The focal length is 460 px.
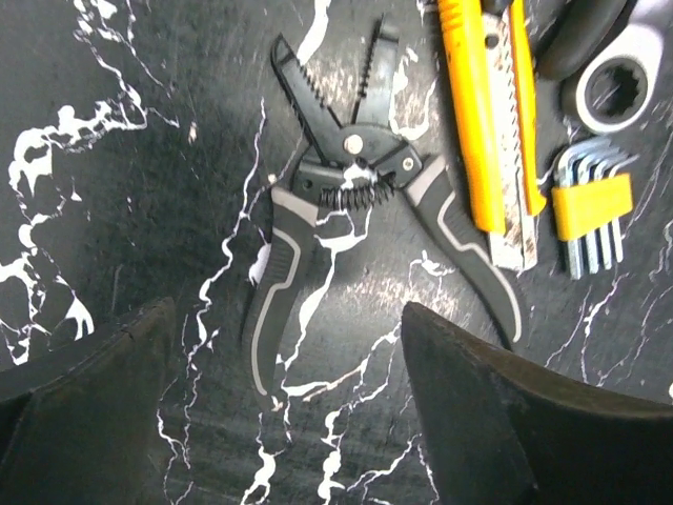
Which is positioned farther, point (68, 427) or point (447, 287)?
point (447, 287)

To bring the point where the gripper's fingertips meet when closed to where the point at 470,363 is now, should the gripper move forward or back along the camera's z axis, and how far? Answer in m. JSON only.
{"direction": "back", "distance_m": 0.054}

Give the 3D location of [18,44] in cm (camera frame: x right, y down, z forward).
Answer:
(-12.3, -8.1, 16.4)

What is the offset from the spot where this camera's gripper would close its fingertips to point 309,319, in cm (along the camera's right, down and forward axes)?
(0.4, 1.2, 6.1)

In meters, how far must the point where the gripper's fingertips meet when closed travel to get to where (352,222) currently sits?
0.066

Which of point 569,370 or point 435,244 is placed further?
point 569,370

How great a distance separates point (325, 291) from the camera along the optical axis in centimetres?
20.7

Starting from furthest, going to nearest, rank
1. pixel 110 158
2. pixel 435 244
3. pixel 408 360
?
pixel 435 244
pixel 110 158
pixel 408 360

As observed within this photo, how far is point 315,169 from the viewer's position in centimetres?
18.8

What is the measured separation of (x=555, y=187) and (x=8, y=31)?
0.231 meters

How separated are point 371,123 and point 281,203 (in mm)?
49

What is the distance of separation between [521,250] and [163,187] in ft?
0.503

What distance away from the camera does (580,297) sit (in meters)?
0.225

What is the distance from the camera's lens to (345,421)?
0.226m

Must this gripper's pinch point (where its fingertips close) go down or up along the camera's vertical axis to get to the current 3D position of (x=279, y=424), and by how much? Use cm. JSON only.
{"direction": "down", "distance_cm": 6.6}

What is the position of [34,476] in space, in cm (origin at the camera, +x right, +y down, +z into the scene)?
(-4.7, 3.5, 6.5)

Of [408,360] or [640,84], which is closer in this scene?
[408,360]

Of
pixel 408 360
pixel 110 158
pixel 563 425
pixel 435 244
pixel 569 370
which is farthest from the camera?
pixel 569 370

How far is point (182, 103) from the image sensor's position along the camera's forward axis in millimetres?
178

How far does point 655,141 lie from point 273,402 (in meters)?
0.207

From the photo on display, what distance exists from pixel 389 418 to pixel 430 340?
126mm

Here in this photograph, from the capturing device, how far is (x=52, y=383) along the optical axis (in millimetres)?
74

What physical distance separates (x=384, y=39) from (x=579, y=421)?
0.531 ft

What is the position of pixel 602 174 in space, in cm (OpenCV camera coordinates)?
(11.4, -3.4, 20.7)

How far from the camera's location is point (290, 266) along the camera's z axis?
19.9cm

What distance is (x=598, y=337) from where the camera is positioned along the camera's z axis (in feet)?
0.760

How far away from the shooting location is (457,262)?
20.6 cm
